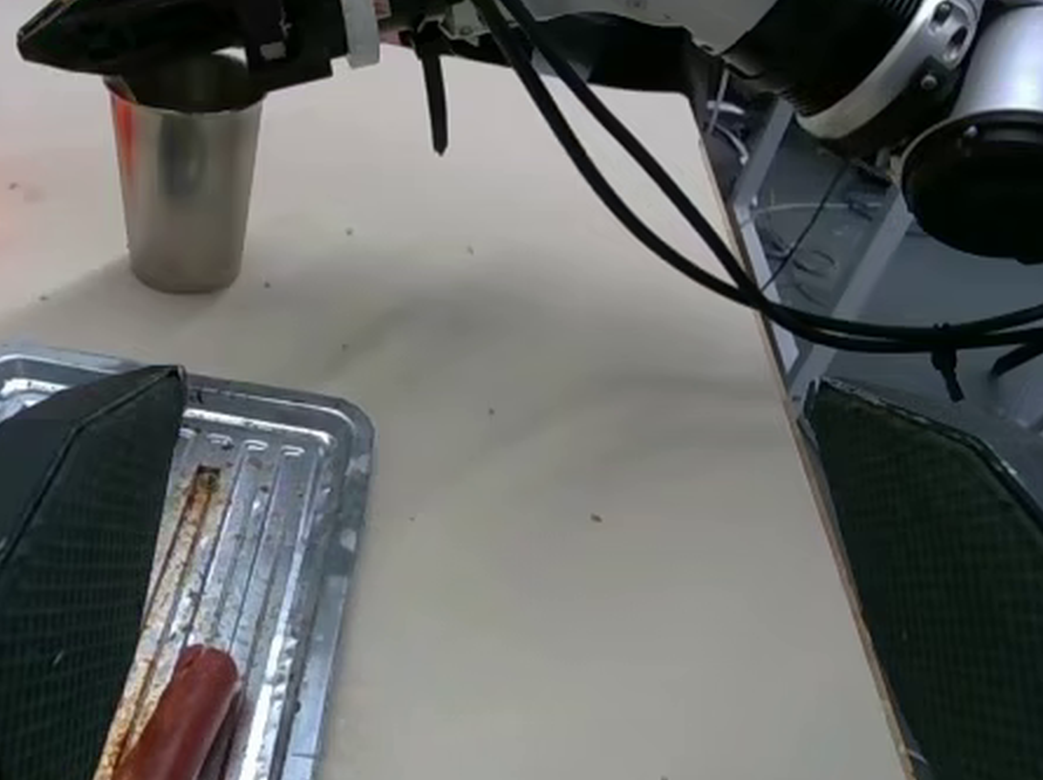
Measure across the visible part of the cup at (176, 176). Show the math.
Actual size ≈ 4.9 cm
Edge pixels: (122, 183), (252, 167)
Size in pixels = √((252 − 122)² + (183 − 167)²) = 131 px
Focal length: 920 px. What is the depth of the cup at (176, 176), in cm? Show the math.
Depth = focal length × actual size / size in pixels = 920 × 4.9 / 131 = 34.4 cm
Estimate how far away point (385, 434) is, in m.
0.323
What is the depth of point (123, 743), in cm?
21.8
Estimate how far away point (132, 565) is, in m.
0.084
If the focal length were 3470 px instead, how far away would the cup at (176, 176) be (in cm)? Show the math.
Depth = focal length × actual size / size in pixels = 3470 × 4.9 / 131 = 129.8 cm
